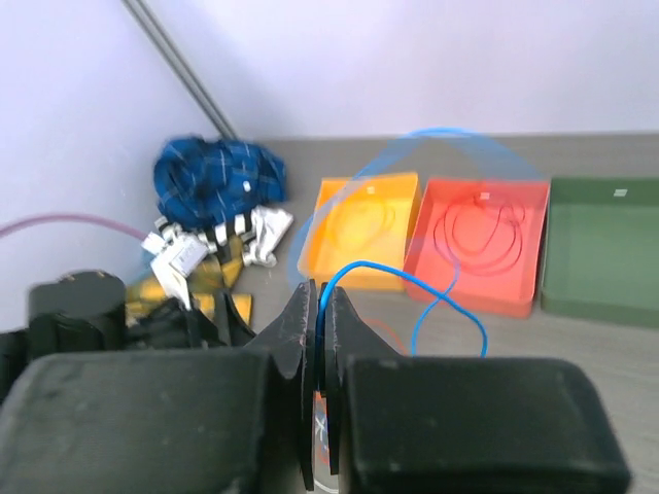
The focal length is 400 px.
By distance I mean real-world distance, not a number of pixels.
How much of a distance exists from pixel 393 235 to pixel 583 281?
29.7 centimetres

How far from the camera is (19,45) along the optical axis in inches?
25.21

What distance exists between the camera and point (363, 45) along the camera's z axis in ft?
2.307

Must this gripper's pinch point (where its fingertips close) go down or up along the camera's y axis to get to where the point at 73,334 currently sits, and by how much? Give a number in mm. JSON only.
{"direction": "down", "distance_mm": 51}

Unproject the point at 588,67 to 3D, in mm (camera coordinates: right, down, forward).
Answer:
(387, -269, 600)

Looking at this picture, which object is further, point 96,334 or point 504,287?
point 504,287

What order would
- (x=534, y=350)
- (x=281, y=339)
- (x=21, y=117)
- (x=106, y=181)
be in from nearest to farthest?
(x=281, y=339), (x=534, y=350), (x=21, y=117), (x=106, y=181)

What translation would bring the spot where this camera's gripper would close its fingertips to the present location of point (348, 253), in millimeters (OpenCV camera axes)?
(34, -5, 581)

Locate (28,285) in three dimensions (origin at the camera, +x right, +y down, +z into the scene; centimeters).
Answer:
(-52.8, 6.8, 69.5)

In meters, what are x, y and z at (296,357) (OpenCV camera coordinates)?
(-0.007, 0.022, 0.078)

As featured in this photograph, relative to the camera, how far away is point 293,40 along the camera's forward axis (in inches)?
29.37

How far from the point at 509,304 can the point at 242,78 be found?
706 millimetres

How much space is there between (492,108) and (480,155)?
85mm

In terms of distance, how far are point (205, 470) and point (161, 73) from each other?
98.9cm

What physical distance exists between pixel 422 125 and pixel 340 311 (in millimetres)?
768

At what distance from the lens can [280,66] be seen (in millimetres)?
810

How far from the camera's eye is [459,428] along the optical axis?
0.100 feet

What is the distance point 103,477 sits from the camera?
0.093 feet

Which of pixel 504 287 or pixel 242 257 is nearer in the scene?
pixel 504 287

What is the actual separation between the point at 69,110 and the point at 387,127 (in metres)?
0.603

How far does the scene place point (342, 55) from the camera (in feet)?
2.411

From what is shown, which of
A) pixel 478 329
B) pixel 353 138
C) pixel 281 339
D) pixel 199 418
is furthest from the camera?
pixel 353 138

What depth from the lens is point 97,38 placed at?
0.740 metres

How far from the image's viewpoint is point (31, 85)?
66.1 cm

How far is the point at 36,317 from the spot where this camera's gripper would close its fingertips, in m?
0.268

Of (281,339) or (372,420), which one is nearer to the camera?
(372,420)

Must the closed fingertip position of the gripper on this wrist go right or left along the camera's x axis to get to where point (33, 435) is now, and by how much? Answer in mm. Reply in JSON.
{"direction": "left", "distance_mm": 20}
